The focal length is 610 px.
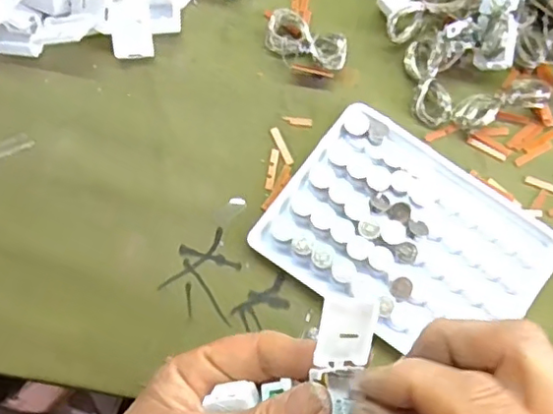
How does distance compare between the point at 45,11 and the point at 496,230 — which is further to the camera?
the point at 45,11

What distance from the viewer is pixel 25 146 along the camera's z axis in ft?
1.047

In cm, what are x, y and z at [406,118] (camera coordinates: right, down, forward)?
(6.9, -4.6, 32.3)

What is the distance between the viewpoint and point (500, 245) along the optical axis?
29.7 cm

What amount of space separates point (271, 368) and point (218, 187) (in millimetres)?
108

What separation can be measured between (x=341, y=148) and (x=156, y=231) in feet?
0.329

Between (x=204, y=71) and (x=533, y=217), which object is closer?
(x=533, y=217)

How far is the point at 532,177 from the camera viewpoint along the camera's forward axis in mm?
311

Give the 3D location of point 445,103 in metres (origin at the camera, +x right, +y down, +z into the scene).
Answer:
(0.087, -0.053, 0.314)

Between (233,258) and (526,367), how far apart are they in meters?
0.163

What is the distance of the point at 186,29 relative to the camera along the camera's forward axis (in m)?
0.340

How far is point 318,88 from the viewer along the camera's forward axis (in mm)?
329

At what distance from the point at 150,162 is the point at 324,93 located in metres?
0.096

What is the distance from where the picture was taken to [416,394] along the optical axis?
17.4cm

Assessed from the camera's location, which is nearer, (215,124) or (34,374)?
(34,374)

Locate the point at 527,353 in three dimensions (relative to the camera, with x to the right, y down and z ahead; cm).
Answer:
(7.4, 4.3, 17.1)

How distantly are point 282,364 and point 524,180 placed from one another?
0.544 feet

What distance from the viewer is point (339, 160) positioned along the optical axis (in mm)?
307

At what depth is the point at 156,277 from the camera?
0.301 metres

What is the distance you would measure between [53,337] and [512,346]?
21.3cm

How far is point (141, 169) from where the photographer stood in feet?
1.026
